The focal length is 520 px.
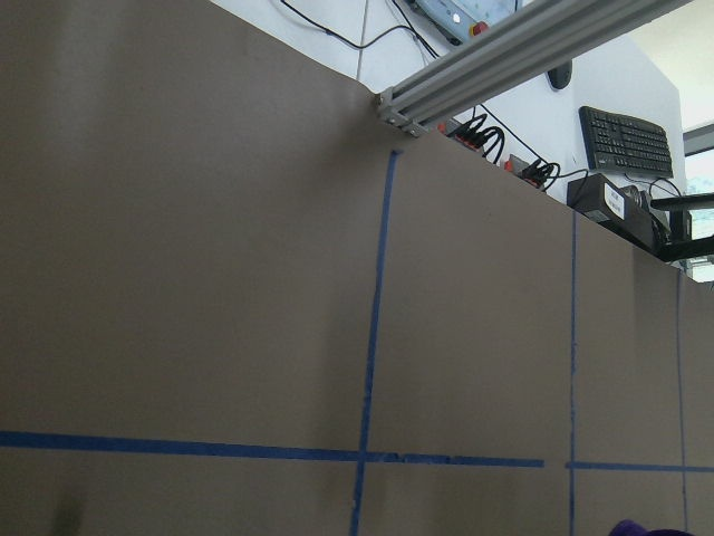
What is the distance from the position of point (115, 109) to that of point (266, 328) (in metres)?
0.219

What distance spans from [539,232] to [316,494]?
1.671ft

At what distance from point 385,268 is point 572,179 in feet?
2.242

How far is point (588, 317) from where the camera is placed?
83.7 centimetres

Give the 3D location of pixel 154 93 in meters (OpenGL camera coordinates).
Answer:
(-0.171, 0.150, -0.437)

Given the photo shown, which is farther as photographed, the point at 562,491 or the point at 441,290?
the point at 562,491

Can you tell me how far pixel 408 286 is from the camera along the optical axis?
593mm

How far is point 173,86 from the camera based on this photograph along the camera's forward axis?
1.471 ft

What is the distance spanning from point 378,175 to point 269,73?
0.160m

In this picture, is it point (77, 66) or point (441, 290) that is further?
point (441, 290)

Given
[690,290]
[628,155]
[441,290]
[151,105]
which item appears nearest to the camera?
[151,105]

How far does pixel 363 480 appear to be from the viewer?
51.3 centimetres

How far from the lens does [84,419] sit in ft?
1.210

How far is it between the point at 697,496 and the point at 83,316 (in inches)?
45.22

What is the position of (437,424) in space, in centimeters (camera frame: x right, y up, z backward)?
(9.1, -17.4, -58.8)

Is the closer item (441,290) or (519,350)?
(441,290)

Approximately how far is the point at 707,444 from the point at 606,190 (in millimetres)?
578

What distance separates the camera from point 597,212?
1.010 m

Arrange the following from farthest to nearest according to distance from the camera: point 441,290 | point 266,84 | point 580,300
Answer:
point 580,300, point 441,290, point 266,84

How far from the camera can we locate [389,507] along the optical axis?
0.529m

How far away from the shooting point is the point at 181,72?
1.493ft

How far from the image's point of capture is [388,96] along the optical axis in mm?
580

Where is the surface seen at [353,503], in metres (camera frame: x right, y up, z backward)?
(-0.004, -0.224, -0.501)
